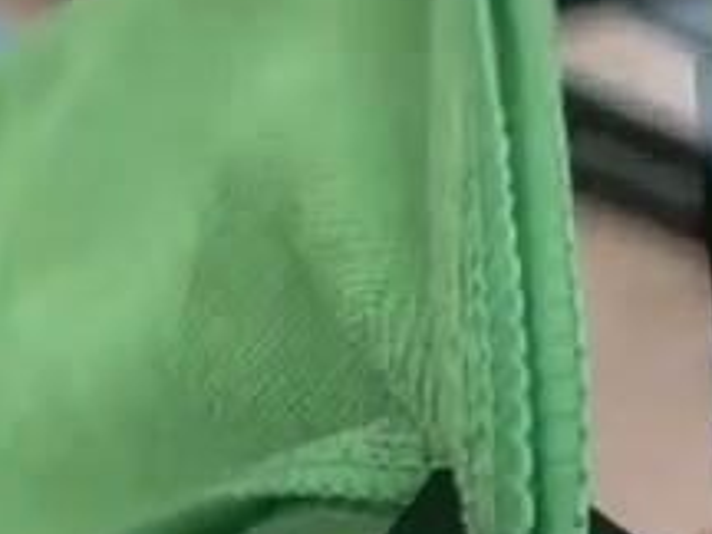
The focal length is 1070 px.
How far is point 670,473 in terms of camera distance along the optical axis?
0.48 metres

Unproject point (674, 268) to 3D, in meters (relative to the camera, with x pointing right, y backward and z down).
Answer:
(0.170, -0.566, 0.001)

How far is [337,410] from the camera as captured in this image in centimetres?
14.0

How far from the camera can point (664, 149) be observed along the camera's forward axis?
0.59 metres

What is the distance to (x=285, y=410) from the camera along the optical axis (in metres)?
0.15

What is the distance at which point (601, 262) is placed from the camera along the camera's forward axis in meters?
0.55

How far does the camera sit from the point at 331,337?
5.58 inches

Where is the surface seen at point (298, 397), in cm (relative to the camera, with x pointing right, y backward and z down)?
(-0.8, -14.5, 1.8)

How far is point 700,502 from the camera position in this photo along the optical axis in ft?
1.55

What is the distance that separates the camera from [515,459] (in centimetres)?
8.8

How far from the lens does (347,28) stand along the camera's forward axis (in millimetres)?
158
